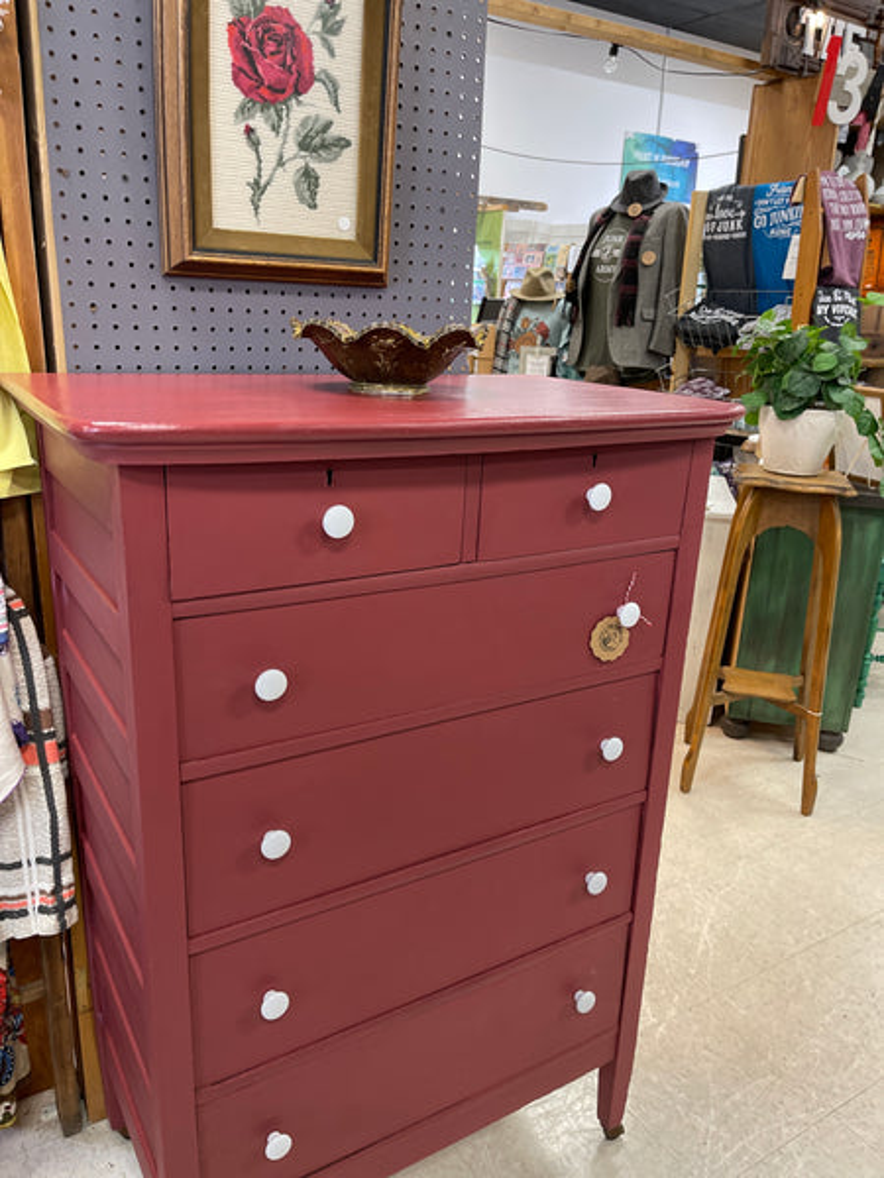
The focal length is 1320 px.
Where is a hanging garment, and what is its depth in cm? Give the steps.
Location: (635, 289)
Opposite edges: (615, 366), (659, 205)
Apparent span = √((659 - 615)² + (366 - 205)²) = 167 px
True span ≈ 52.2 cm
Distance = focal length × true span / apparent span = 1320 × 52.2 / 167 = 412.6 cm
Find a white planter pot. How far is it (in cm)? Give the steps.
Location: (796, 440)
Opposite edges: (759, 448), (837, 430)
Apparent span = √((837 - 759)² + (448 - 430)²) = 80 px
True span ≈ 18.5 cm
Distance = focal length × true span / apparent span = 1320 × 18.5 / 80 = 305.2 cm
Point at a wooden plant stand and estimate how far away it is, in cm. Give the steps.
Location: (769, 686)
Opposite edges: (796, 478), (804, 811)
Apparent span = √((804 - 796)² + (811 - 478)²) = 333 px
True span ≈ 78.8 cm
Distance = focal length × true span / apparent span = 1320 × 78.8 / 333 = 312.4 cm
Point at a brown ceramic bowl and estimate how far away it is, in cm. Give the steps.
Location: (387, 354)
Opposite edges: (295, 338), (478, 346)
Apparent span = √((478 - 295)² + (346 - 338)²) = 183 px
True span ≈ 25.8 cm
Distance = focal length × true span / apparent span = 1320 × 25.8 / 183 = 186.1 cm
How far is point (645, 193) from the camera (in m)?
4.175
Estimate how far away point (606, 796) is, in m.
2.025
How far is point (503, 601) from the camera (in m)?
1.822
